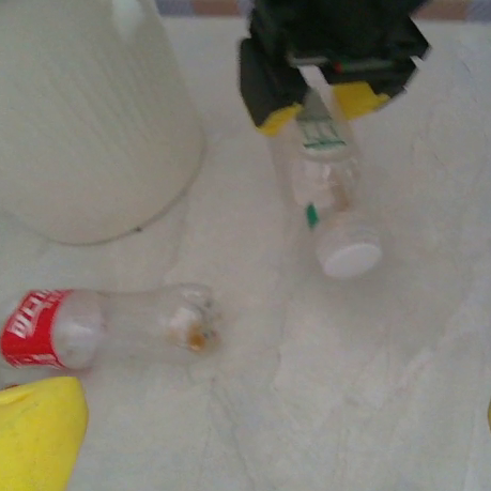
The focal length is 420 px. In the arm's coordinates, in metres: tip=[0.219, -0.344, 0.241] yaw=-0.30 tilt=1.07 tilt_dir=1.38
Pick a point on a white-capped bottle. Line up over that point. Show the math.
White-capped bottle: at (317, 156)
Where the gripper would land: (352, 485)
Offset right in the image ≈ 0.002 m
Offset up in the image ≈ 0.185 m
Image right, in the arm's axes = (cos(yaw), sin(yaw)) = (cos(-0.30), sin(-0.30)) = (0.955, -0.296)
Image up, in the arm's axes = (-sin(yaw), cos(yaw)) = (0.296, 0.955)
Move = offset right · image right + offset up · image up = 0.002 · (0.955, -0.296) + 0.185 · (0.296, 0.955) = (0.057, 0.176) m
New position = tip + move = (0.219, -0.344) + (0.057, 0.176) = (0.276, -0.168) m
Distance to move = √(0.057² + 0.176²) = 0.185 m
Already lined up (within 0.02 m)? 0.185 ≥ 0.02, so no
